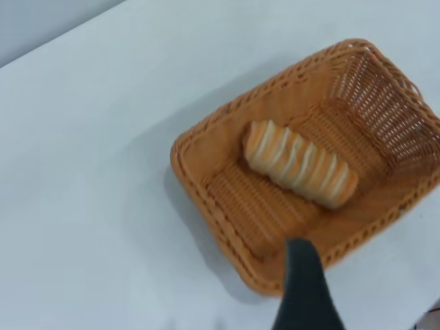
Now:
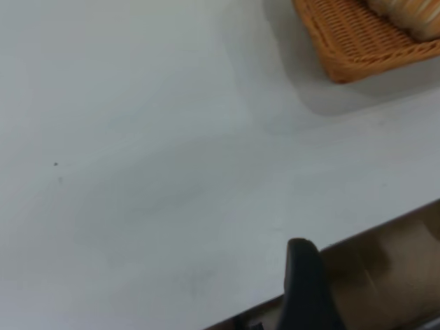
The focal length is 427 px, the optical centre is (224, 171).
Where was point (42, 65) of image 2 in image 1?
out of view
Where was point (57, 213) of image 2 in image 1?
out of view
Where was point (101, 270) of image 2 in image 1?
out of view
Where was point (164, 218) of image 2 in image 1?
out of view
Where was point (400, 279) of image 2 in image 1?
out of view
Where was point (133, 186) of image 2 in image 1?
out of view
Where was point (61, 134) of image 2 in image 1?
out of view
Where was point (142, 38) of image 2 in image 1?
[51, 260]
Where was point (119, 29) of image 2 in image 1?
[21, 254]
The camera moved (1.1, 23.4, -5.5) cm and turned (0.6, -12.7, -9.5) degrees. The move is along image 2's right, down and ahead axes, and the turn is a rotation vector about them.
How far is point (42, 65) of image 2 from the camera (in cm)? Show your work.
Same point in image 1: out of view, so can't triangulate
Estimated depth ≈ 50.4 cm
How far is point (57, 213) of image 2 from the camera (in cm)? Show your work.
Same point in image 1: out of view, so can't triangulate
Estimated depth ≈ 43.1 cm
